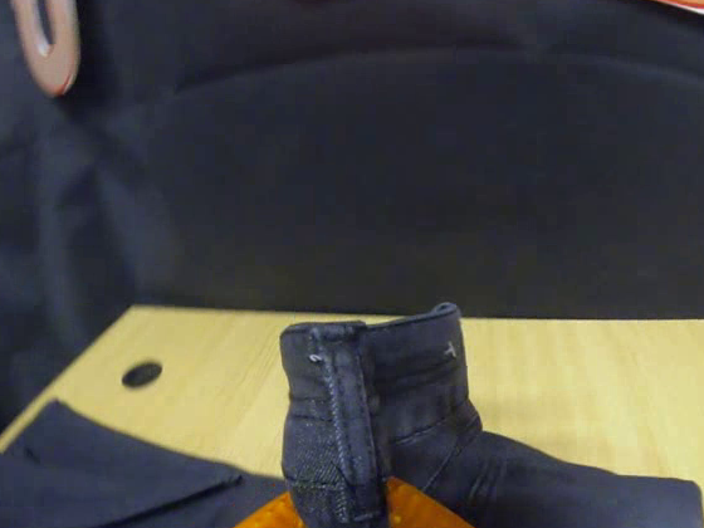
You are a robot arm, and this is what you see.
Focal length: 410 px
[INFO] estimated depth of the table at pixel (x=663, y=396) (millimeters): 274
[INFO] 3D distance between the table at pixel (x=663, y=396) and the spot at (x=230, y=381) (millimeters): 431
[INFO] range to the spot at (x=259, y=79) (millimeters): 317
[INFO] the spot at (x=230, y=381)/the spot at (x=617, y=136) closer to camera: spot at (x=617, y=136)
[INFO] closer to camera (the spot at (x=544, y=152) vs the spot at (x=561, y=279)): spot at (x=544, y=152)
